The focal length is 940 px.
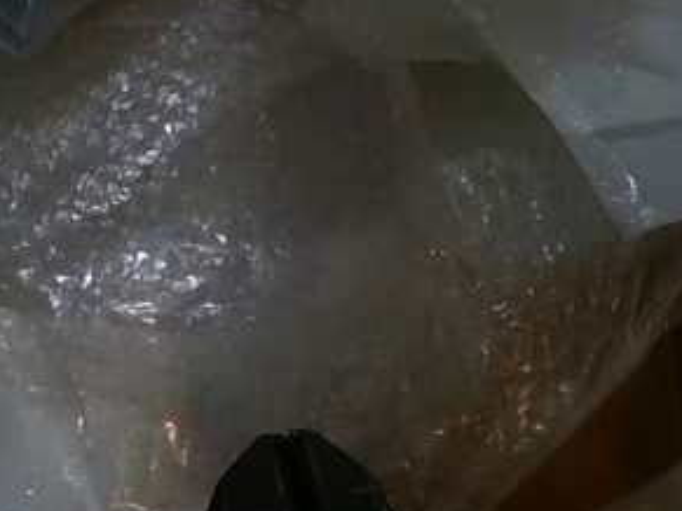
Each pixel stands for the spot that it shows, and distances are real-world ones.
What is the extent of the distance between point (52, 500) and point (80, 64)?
0.173 m

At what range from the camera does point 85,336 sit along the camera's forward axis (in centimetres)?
35.9

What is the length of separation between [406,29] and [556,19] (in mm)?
67

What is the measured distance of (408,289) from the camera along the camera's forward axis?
15.17 inches

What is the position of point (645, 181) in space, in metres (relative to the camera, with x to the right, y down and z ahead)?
(0.115, -0.027, 0.376)

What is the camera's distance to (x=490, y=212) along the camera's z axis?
1.319 ft

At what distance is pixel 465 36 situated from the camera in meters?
0.400

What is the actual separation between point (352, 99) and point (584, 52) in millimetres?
100

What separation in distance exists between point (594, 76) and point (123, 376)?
0.228 meters

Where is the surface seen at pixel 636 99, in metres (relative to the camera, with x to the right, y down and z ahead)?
(0.119, -0.062, 0.407)

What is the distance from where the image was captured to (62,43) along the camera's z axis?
37.1cm

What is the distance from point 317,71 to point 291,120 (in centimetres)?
2.6

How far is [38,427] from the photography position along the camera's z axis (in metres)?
0.349

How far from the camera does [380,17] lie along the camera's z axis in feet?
1.266

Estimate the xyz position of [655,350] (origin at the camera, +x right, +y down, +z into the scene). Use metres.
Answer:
(0.163, 0.051, 0.508)

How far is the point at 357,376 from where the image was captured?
0.374m

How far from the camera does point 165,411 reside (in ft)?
1.165

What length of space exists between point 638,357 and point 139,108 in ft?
0.859
